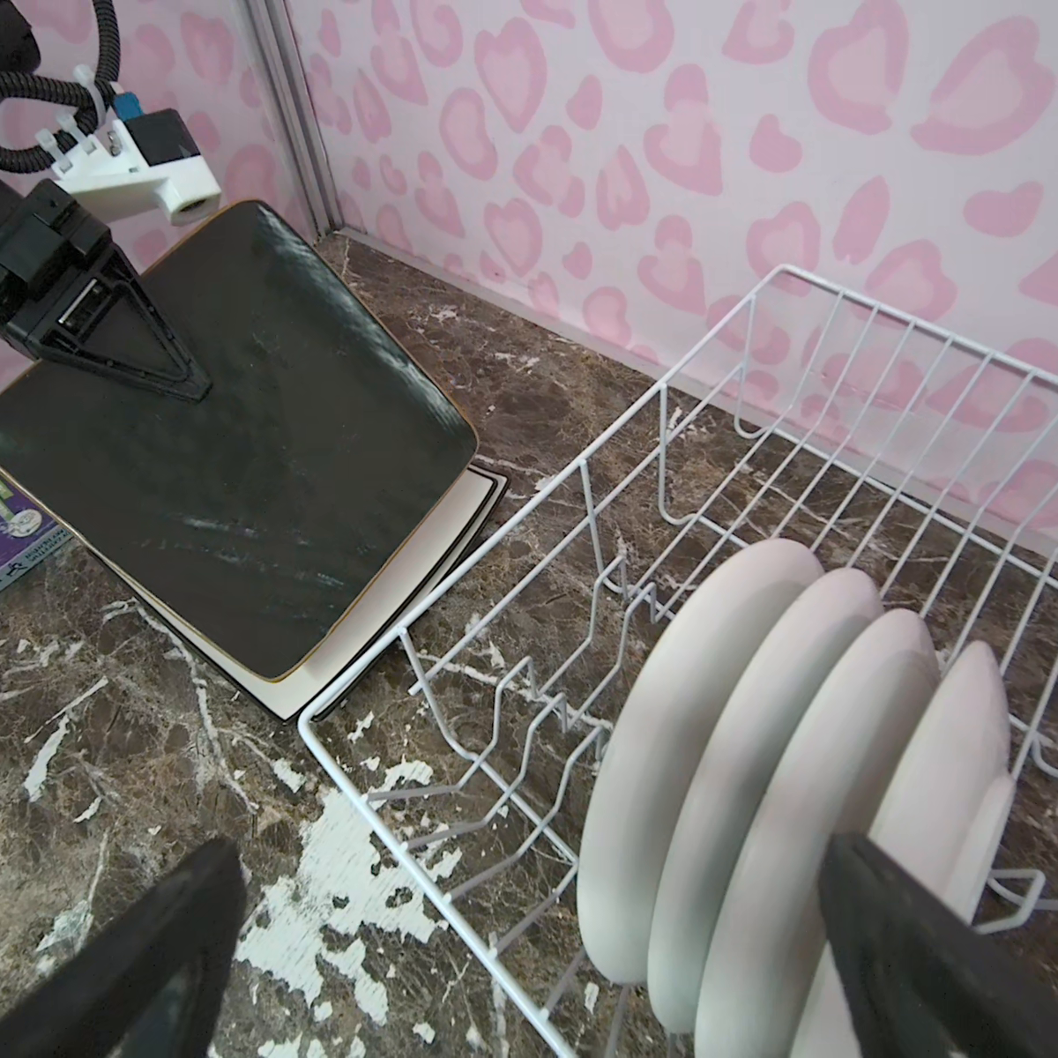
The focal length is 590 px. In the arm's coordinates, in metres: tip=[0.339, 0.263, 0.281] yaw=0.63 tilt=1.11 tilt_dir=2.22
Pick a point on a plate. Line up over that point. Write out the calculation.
Plate: pixel (705, 648)
Spot straight below the gripper: (547, 960)
Offset right in the image: about 0.060 m
Offset up in the image: about 0.076 m
Image right, in the arm's axes = (cos(yaw), sin(yaw)) = (cos(0.63), sin(0.63)) = (0.808, 0.589)
Image up, in the arm's axes = (-sin(yaw), cos(yaw)) = (-0.589, 0.808)
Move = offset right * image right + offset up * image up = 0.060 * (0.808, 0.589) + 0.076 * (-0.589, 0.808) = (0.004, 0.097) m
Target = tip + move = (0.339, 0.263) + (0.004, 0.097) = (0.343, 0.360) m
Length of the move = sqrt(0.004^2 + 0.097^2) = 0.097 m
Lined up before the move (within 0.02 m)? 0.097 >= 0.02, so no
